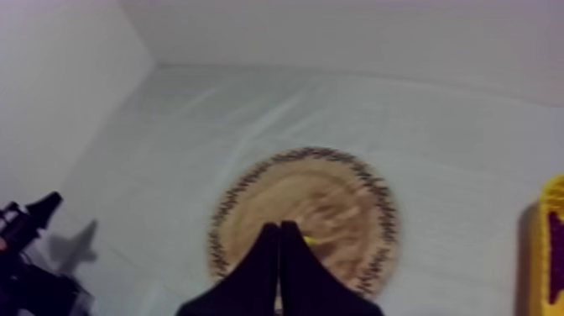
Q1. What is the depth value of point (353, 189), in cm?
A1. 49.6 centimeters

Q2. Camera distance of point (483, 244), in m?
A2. 0.392 meters

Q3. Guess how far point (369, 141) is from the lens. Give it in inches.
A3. 21.7 inches

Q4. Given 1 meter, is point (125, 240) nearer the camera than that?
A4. yes

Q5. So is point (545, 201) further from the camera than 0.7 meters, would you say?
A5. no

